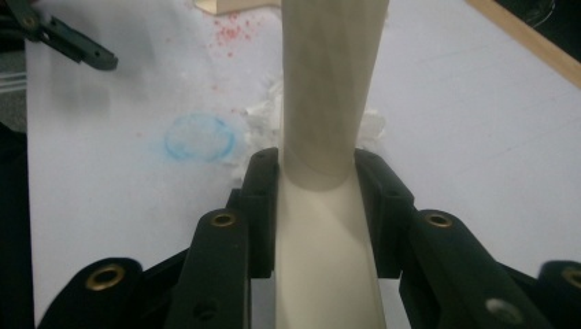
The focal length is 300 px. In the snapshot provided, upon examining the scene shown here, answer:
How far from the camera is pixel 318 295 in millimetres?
71

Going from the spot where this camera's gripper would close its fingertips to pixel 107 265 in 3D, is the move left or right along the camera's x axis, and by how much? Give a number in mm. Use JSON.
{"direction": "left", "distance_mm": 47}

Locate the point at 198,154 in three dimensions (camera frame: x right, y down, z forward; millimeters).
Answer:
(-64, -7, 208)

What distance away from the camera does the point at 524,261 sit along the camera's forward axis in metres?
0.199

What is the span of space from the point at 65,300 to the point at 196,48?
257 mm

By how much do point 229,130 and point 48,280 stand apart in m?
0.136

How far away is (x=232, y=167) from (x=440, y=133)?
0.177 meters

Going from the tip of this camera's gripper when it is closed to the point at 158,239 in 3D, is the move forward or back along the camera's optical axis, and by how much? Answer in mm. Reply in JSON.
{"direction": "forward", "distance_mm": 61}

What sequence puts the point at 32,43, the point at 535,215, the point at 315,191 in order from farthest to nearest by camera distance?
the point at 32,43 > the point at 535,215 > the point at 315,191

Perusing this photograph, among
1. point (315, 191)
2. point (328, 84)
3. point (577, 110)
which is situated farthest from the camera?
point (577, 110)

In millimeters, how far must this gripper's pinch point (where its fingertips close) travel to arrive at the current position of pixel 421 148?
162

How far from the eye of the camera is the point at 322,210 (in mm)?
87

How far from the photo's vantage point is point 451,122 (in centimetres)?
26.3

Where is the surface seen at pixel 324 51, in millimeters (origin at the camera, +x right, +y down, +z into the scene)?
(7, -25, 65)

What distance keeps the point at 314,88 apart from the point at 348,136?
19 mm

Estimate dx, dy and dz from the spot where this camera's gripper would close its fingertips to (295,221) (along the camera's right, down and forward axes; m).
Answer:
(-0.007, 0.010, -0.027)

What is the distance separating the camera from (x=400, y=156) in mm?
233

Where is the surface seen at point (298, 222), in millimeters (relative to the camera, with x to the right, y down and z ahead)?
(2, 17, 84)

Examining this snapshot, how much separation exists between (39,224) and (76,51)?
111 millimetres

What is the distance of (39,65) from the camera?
23.4cm

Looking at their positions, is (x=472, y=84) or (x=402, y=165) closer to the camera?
(x=402, y=165)

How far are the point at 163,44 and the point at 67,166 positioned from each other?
13.7cm

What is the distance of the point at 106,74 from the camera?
0.237 metres

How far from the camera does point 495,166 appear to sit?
0.242 metres

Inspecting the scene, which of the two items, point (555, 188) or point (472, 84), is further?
point (472, 84)

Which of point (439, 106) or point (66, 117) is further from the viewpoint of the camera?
point (439, 106)

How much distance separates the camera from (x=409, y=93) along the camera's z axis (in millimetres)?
277
